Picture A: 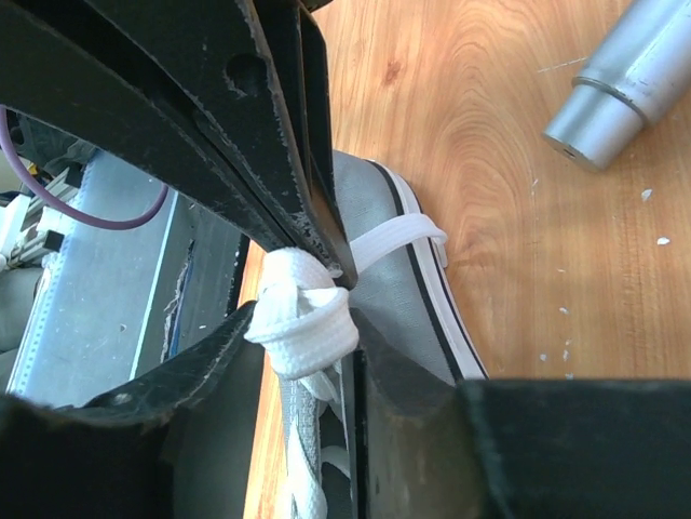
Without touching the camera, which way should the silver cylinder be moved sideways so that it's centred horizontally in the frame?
left
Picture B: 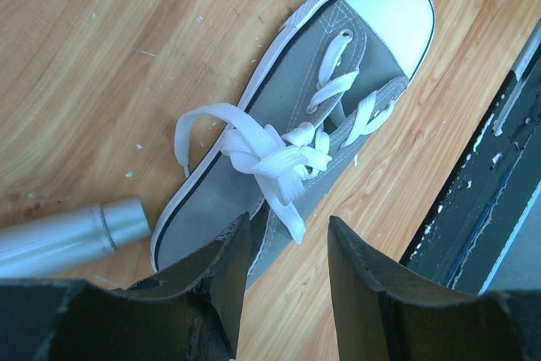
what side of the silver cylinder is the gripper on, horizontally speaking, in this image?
right
